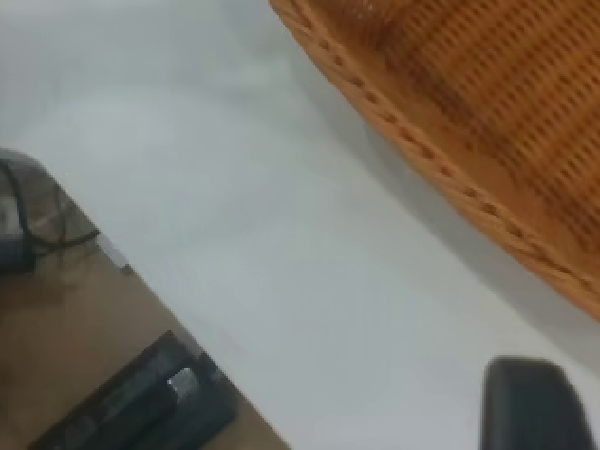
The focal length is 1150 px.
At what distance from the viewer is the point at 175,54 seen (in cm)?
64.1

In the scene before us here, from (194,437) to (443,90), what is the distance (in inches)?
35.47

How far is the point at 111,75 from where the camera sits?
64.4cm

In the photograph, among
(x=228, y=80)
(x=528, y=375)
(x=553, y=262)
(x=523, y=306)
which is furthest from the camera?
(x=228, y=80)

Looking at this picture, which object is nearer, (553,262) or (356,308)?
(553,262)

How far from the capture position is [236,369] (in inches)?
22.67

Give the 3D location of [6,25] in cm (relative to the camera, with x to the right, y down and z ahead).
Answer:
(-17.2, -11.7, 66.8)

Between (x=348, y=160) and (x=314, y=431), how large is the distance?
0.459 ft

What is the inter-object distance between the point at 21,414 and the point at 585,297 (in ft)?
3.740

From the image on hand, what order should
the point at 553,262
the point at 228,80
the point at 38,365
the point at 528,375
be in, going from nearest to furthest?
the point at 528,375 → the point at 553,262 → the point at 228,80 → the point at 38,365

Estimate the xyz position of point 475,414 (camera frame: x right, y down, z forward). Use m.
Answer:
(0.082, 0.088, 0.548)

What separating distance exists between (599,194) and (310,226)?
5.62 inches

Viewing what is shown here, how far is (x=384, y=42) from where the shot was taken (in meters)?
0.608

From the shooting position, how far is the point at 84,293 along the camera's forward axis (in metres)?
1.519

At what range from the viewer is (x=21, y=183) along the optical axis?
1.584 meters

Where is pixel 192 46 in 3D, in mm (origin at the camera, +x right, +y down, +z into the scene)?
(-60, -100, 641)

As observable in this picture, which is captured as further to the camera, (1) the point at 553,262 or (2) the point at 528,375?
(1) the point at 553,262

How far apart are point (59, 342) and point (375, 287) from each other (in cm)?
99.9

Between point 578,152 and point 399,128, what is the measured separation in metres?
0.111

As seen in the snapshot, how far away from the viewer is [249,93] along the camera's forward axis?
0.624 meters

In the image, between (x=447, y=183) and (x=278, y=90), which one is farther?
(x=278, y=90)

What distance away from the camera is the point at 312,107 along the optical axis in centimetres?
61.5

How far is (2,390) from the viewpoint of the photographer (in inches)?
58.96
